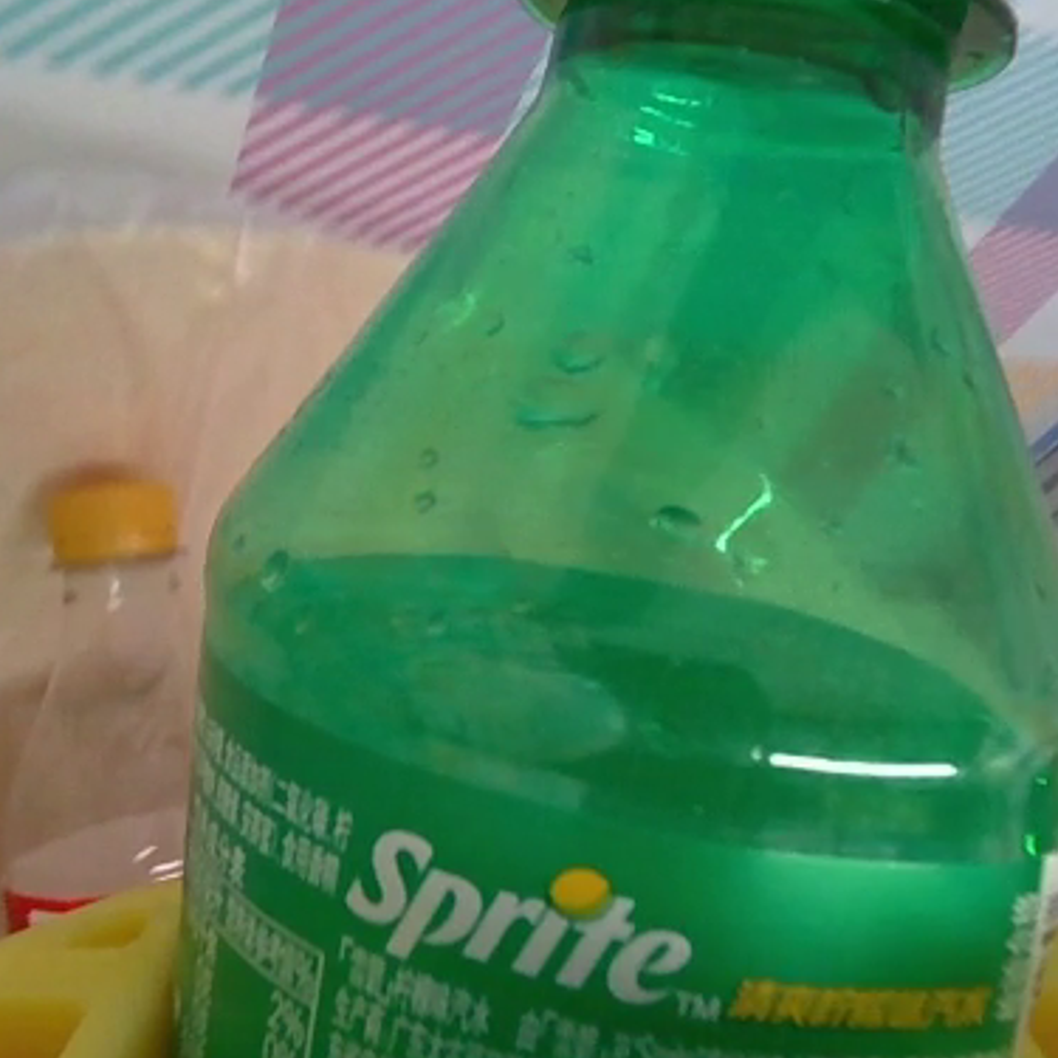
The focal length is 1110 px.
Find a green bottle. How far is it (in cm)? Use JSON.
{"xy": [630, 689], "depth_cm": 4.9}
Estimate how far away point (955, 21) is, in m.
0.07
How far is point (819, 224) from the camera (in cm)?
6.3
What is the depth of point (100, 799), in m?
0.27
